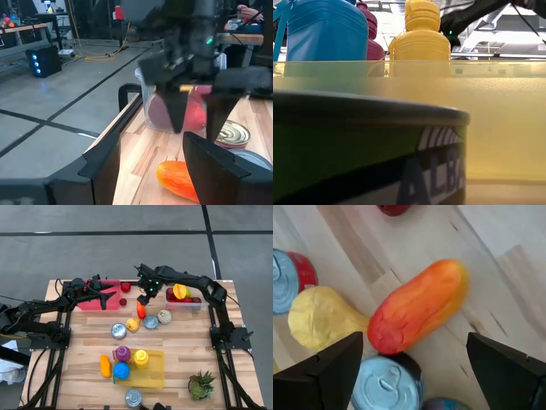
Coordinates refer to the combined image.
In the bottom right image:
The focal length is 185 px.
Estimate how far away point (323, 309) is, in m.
0.19
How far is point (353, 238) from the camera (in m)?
0.23
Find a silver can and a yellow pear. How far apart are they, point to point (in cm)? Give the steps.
Silver can: at (385, 384), depth ≈ 20.0 cm
Yellow pear: at (323, 324), depth ≈ 18.8 cm
Gap in the image plane ≈ 9.1 cm
Depth gap = 20.0 − 18.8 = 1.2 cm
Straight-line distance = √(gap in the image plane² + depth gap²) = √(9.1² + 1.2²) = 9.2 cm
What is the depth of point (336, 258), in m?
0.24
